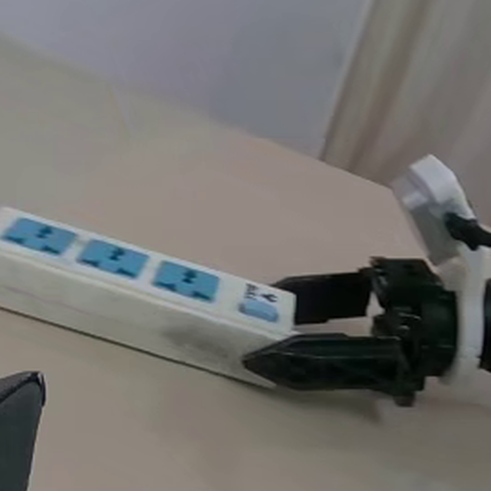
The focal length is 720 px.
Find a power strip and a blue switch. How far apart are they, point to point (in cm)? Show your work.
Power strip: pixel (70, 277), depth ≈ 36.4 cm
Blue switch: pixel (191, 282), depth ≈ 38.0 cm
Offset in the image plane ≈ 6.1 cm
Depth offset = 38.0 - 36.4 = 1.6 cm
Straight-line distance = sqrt(offset in the image plane^2 + depth offset^2) = sqrt(6.1^2 + 1.6^2) = 6.3 cm
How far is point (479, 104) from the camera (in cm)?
126.5
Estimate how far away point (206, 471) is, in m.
0.317
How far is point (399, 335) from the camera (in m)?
0.347
